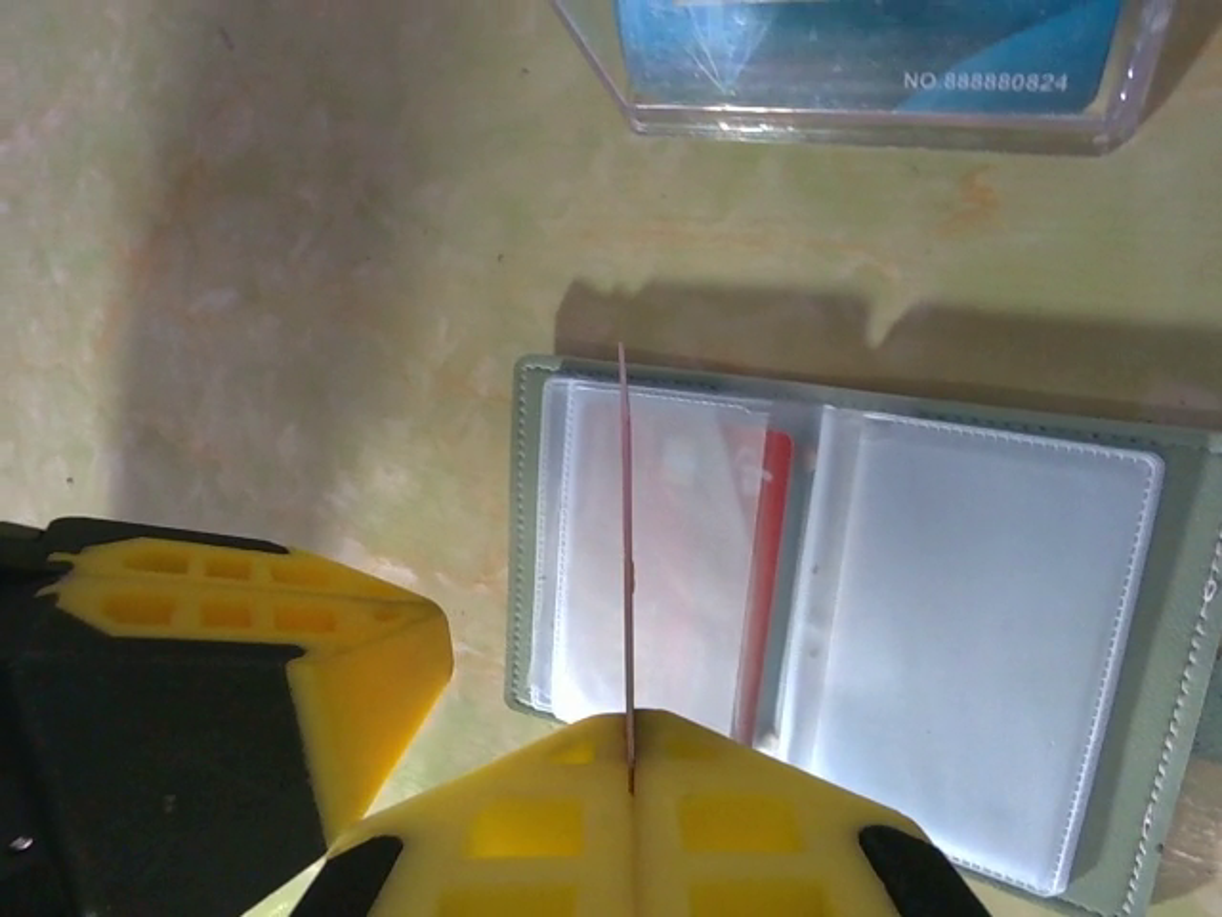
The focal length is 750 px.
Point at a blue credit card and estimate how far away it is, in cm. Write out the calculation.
Position in the image: (833, 56)
Endpoints: (625, 57), (1106, 57)
Span in the image = 1106 - 625 = 481 px
True span ~ 9.0 cm
Depth = focal length * true span / span in the image = 750 * 9.0 / 481 = 14.0 cm
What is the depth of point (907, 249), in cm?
15.5
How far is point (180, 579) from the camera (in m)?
0.13
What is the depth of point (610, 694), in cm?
19.8
